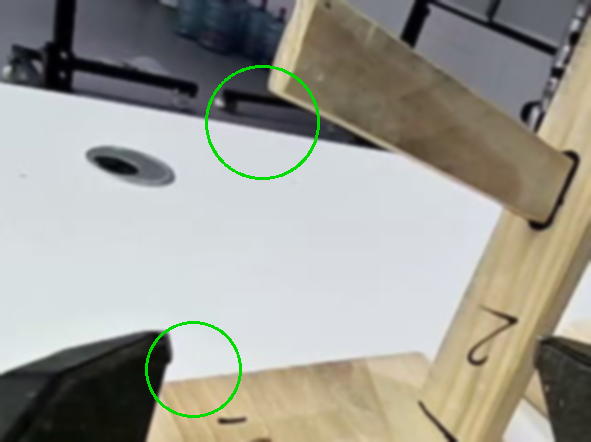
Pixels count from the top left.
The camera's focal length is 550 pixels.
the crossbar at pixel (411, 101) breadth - 1.0 inches.
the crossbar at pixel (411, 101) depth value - 5.9 inches.
